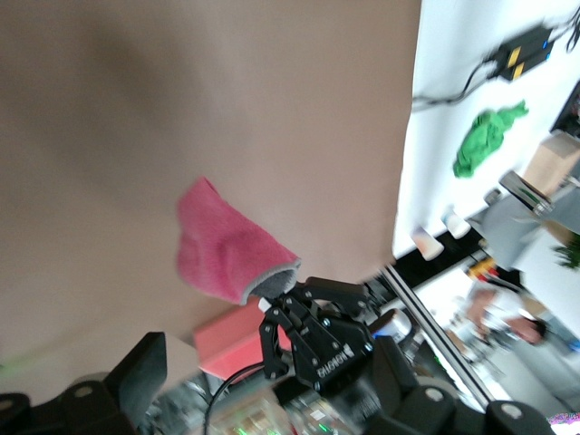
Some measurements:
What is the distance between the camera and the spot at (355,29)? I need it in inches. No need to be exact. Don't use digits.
twenty-one inches
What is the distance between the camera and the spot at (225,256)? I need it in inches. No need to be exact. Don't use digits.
fourteen inches
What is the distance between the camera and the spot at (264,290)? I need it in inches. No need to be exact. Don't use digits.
thirteen inches
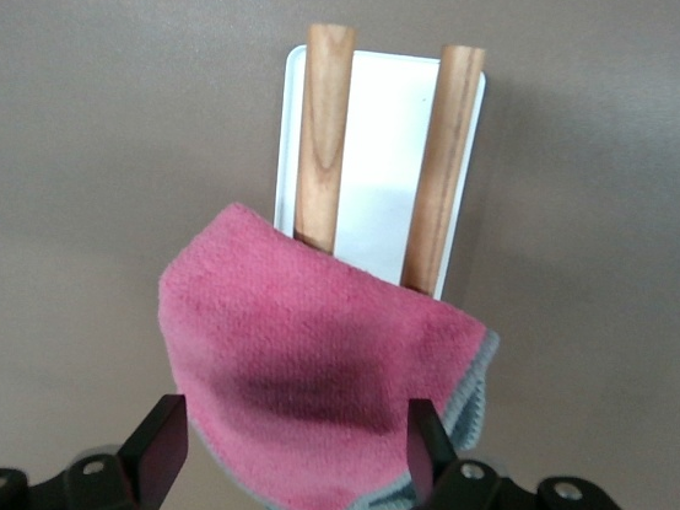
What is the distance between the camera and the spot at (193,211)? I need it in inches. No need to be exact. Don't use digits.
twelve inches
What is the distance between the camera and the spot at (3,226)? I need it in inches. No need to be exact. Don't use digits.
twelve inches
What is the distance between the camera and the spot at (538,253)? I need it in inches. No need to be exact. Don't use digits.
eleven inches
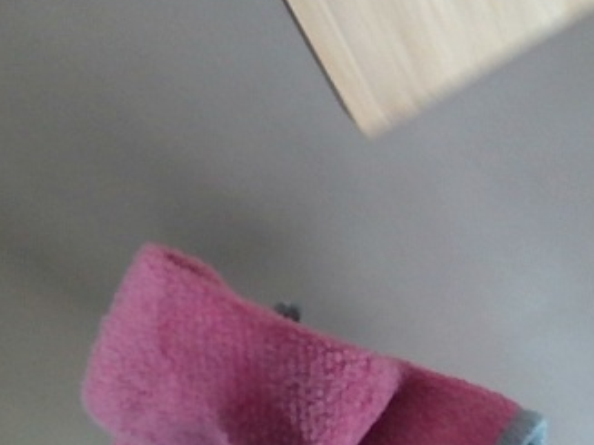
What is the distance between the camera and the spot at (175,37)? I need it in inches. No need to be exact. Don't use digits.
sixteen inches
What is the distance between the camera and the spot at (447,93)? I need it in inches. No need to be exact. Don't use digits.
nineteen inches
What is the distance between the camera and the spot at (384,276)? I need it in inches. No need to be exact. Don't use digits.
twenty-three inches
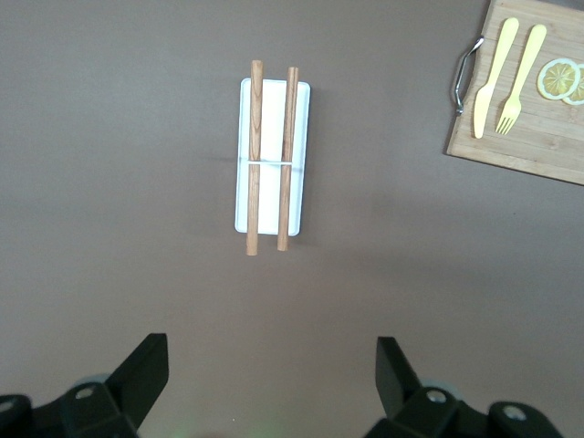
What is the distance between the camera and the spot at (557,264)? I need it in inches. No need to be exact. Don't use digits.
twenty-four inches
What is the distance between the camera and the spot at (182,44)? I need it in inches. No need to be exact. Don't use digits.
twenty-one inches
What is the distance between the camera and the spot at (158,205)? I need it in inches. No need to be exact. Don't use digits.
twenty-three inches
